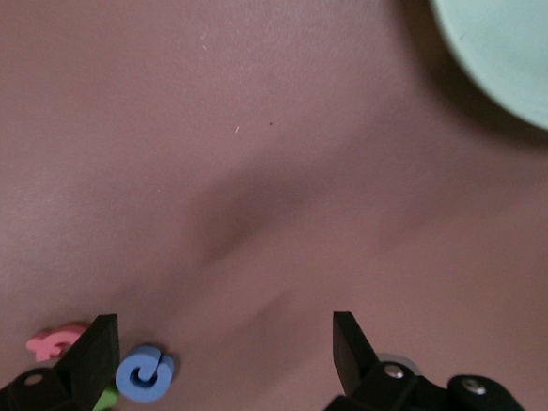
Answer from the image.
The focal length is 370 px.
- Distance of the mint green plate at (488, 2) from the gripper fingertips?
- The gap is 20.6 cm.
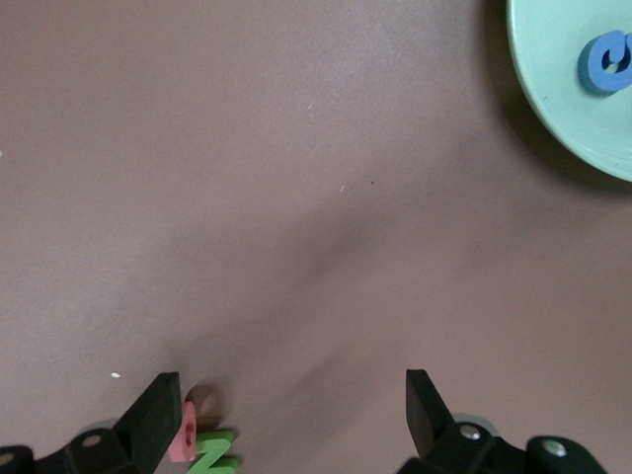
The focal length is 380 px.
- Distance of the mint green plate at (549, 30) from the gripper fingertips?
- The gap is 22.9 cm.
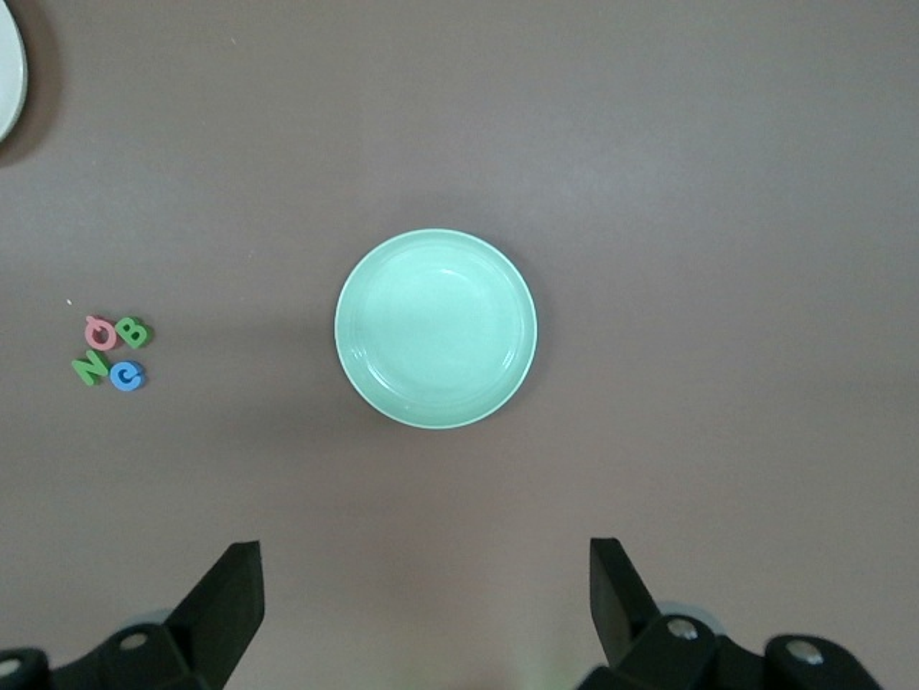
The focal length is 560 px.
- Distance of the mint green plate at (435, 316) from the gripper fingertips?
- The gap is 41.1 cm.
